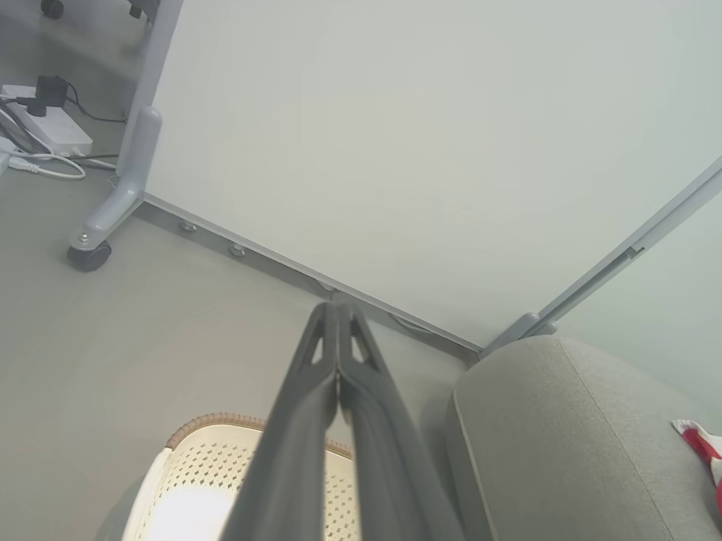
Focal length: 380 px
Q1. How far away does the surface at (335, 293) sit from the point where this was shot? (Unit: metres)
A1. 0.874 m

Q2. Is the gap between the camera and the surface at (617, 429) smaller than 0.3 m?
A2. no

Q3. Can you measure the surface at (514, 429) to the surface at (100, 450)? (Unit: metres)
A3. 0.557 m

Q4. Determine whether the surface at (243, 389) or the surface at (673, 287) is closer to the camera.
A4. the surface at (243, 389)

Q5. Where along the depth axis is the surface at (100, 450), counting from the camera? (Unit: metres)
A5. 0.431 m

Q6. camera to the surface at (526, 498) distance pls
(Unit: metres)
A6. 0.522 m

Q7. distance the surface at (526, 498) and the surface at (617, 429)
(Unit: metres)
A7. 0.151 m

